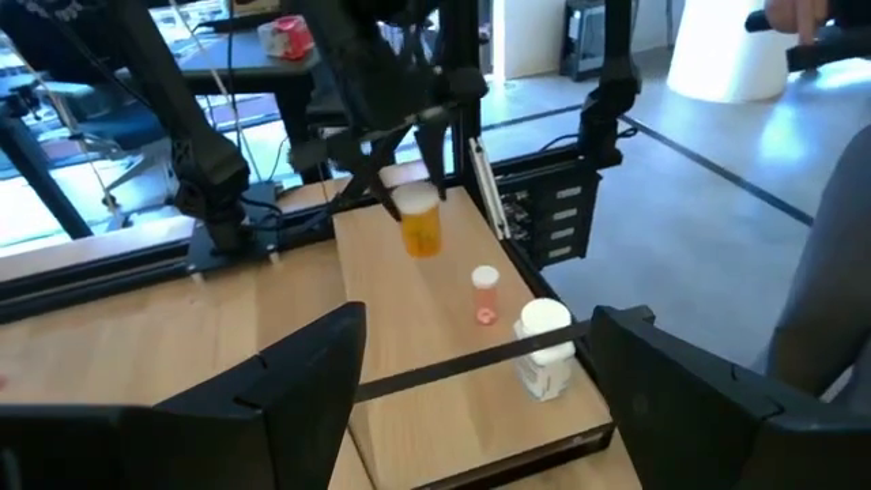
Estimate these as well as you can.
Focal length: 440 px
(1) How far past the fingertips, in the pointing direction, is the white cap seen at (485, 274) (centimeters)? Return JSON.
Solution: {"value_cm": 29.6}
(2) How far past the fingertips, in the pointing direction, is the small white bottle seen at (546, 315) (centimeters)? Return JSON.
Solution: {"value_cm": 21.5}
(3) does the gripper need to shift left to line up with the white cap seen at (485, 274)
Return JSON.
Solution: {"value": false}
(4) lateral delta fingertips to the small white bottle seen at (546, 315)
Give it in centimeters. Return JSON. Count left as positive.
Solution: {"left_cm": -7.4}
